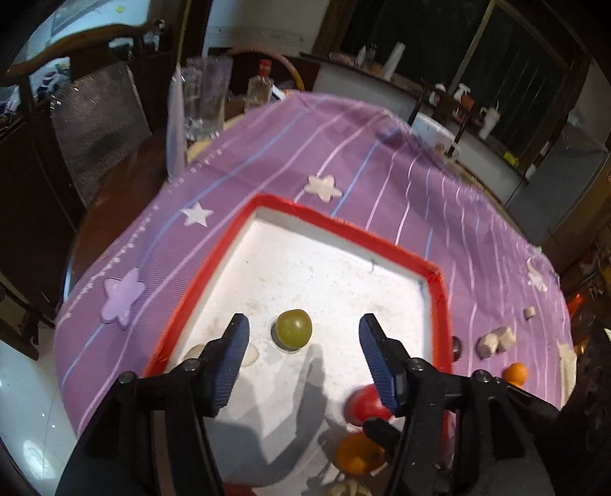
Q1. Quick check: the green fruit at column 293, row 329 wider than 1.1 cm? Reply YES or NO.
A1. YES

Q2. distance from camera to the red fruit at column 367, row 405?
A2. 12.4 cm

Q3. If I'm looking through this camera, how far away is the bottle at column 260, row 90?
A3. 41.7 cm

